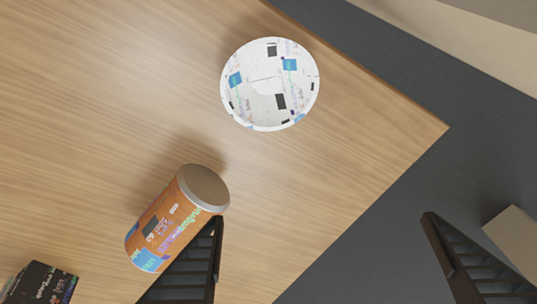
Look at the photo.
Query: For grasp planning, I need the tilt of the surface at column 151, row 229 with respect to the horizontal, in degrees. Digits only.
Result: 47
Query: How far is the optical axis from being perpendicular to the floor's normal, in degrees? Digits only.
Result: 54
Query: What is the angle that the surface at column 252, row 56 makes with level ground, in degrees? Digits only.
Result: 40
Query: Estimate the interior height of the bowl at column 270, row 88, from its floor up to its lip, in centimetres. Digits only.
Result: 2.1
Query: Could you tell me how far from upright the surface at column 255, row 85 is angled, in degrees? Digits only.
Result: 88
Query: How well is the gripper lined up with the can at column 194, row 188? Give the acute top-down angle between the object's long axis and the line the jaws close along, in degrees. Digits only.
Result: 50
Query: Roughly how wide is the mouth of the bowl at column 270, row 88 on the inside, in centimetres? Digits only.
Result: 8.3
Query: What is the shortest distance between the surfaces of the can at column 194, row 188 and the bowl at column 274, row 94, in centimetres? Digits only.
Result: 7.5
